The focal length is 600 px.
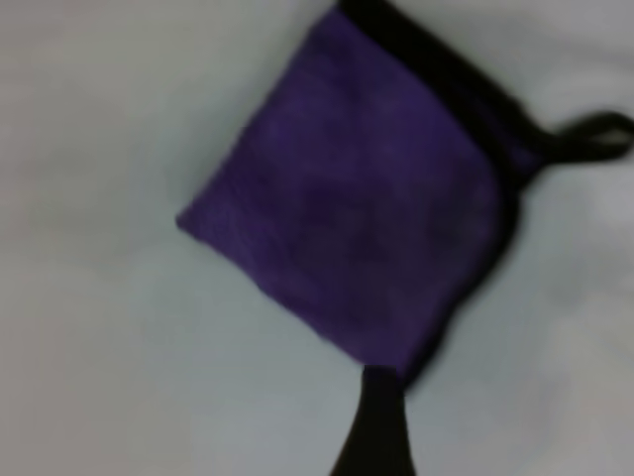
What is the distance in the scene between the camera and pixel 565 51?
245mm

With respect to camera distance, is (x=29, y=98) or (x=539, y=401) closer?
(x=29, y=98)

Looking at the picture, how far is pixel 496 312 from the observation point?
26.2 centimetres

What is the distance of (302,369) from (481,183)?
10.9 centimetres

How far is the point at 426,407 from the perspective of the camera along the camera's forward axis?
0.268 m

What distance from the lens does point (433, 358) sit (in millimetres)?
264

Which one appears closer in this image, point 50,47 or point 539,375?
point 50,47

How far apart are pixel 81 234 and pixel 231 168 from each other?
0.071 metres

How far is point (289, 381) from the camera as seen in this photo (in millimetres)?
264

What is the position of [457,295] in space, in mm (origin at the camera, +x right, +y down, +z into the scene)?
(60, 21, 250)

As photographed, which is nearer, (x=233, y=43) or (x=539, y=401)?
(x=233, y=43)

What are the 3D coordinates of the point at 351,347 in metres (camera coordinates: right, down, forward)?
(0.017, 0.044, 0.255)

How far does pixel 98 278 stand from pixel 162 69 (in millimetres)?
89

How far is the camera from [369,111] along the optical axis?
0.230m

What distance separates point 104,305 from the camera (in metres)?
0.254

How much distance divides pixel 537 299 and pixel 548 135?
2.75 inches

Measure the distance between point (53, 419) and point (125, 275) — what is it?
72mm

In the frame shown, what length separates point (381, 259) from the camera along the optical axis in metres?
0.247

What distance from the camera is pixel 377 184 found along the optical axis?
239 millimetres

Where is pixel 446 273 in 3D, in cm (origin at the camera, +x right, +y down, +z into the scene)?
(5.5, 1.2, 24.9)

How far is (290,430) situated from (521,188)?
143 mm
